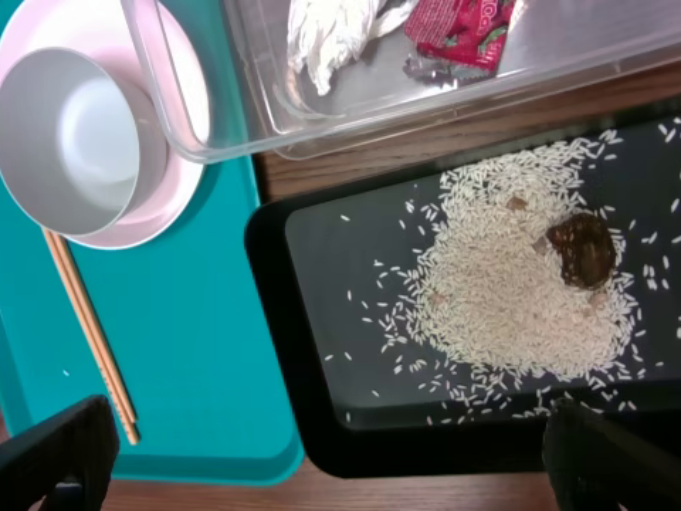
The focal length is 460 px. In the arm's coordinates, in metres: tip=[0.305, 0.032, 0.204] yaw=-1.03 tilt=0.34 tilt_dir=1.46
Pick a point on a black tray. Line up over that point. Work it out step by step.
Black tray: pixel (311, 249)
Where the gripper would land: (421, 238)
Error right in the picture ~ -0.074 m
Error up in the picture ~ -0.011 m
Picture right, in the arm's axes = (cos(yaw), sin(yaw)) = (cos(-1.03), sin(-1.03)) = (0.515, -0.857)
Picture up, in the arm's axes = (-sin(yaw), cos(yaw)) = (0.857, 0.515)
Move = error right * picture right + error up * picture up = -0.074 * (0.515, -0.857) + (-0.011) * (0.857, 0.515) = (-0.048, 0.058) m
Target = tip + move = (0.305, 0.032) + (-0.048, 0.058) = (0.257, 0.090) m
Distance to move = sqrt((-0.048)**2 + 0.058**2) = 0.075 m
Lined up to begin with (within 0.02 m)? 0.075 >= 0.02, so no
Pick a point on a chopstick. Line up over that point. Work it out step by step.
Chopstick: pixel (56, 247)
Where the gripper would land: (421, 238)
Error right in the picture ~ -0.295 m
Error up in the picture ~ -0.023 m
Picture right, in the arm's axes = (cos(yaw), sin(yaw)) = (cos(-1.03), sin(-1.03)) = (0.515, -0.857)
Picture up, in the arm's axes = (-sin(yaw), cos(yaw)) = (0.857, 0.515)
Move = error right * picture right + error up * picture up = -0.295 * (0.515, -0.857) + (-0.023) * (0.857, 0.515) = (-0.172, 0.241) m
Target = tip + move = (0.305, 0.032) + (-0.172, 0.241) = (0.133, 0.273) m
Distance to move = sqrt((-0.172)**2 + 0.241**2) = 0.296 m
Lined up to begin with (within 0.02 m)? 0.296 >= 0.02, so no
